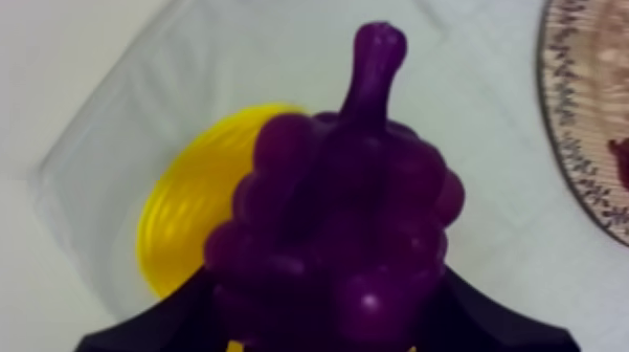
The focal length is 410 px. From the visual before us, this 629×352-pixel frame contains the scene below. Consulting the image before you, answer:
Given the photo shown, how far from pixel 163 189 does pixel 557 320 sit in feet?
1.24

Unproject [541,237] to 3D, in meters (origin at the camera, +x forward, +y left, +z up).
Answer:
(0.327, -0.209, -0.056)

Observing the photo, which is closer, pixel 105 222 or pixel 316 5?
pixel 316 5

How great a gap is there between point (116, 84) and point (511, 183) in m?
0.44

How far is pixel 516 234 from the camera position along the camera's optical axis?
334 mm

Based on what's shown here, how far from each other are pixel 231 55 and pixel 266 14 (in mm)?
54

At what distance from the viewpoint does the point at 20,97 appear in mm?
361

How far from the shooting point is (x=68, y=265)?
1.556 feet

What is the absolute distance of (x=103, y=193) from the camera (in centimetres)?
45.2

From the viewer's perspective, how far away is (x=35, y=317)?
1.247 feet

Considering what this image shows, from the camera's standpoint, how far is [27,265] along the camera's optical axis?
414 millimetres

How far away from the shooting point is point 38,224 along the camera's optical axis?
1.521 feet

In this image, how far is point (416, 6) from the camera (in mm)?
338

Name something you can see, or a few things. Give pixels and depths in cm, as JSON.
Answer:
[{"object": "yellow basket", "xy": [181, 225], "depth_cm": 35.0}]

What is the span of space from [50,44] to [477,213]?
45.2 centimetres

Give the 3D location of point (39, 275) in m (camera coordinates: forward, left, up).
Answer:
(0.421, 0.354, -0.127)

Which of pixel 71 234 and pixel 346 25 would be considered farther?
pixel 71 234

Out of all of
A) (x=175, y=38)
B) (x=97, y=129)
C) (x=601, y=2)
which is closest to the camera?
(x=601, y=2)
